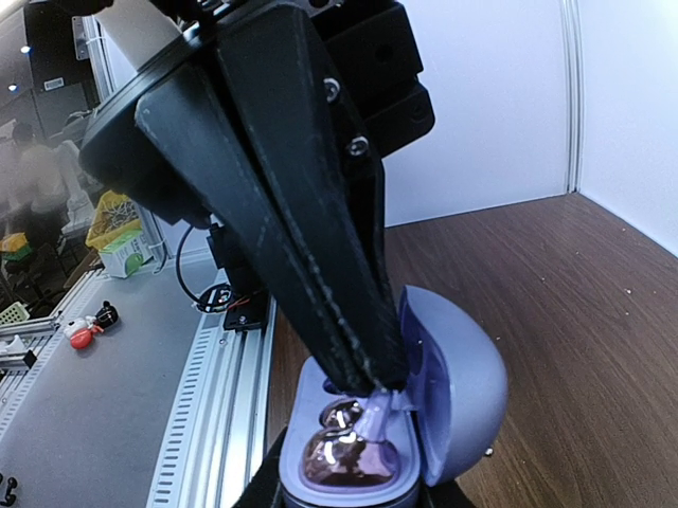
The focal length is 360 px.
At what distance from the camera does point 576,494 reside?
0.218 meters

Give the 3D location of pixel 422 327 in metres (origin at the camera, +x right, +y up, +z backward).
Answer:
(0.018, -0.018, -0.081)

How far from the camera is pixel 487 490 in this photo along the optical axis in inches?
9.86

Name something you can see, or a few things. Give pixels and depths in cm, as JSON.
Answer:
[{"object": "open charging case", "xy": [456, 392], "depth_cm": 6.6}, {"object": "purple earbud", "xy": [376, 411], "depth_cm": 6.5}]

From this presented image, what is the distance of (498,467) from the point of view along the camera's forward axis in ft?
0.876

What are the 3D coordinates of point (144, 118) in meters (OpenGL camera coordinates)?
(-0.044, 0.030, -0.067)

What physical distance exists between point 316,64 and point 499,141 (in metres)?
0.774

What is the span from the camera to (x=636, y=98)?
49.2 cm

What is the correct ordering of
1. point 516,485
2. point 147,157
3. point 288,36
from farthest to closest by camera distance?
point 516,485, point 147,157, point 288,36

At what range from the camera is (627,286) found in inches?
16.76

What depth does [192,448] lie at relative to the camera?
0.332 m

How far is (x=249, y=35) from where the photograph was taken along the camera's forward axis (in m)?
0.063

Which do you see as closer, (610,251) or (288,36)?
(288,36)

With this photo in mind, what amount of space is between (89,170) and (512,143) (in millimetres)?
817

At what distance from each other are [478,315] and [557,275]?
0.164 metres

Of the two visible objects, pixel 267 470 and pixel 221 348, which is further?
pixel 221 348

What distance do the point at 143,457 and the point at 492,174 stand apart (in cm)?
82.4

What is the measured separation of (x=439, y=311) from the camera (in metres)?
0.086
